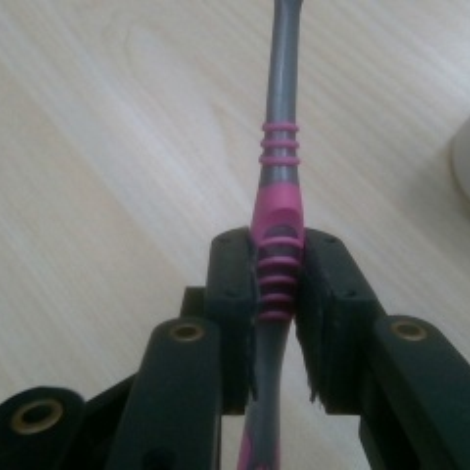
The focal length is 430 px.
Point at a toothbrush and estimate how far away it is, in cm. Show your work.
Position in the image: (277, 230)
Edges: (251, 234), (301, 236)
Apparent span = sqrt((301 - 251)**2 + (236 - 234)**2) = 50 px
Actual span ~ 1.2 cm
Depth = focal length * actual span / apparent span = 430 * 1.2 / 50 = 10.3 cm
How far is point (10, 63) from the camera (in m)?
0.228
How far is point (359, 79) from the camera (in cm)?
23.1
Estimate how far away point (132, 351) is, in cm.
18.3
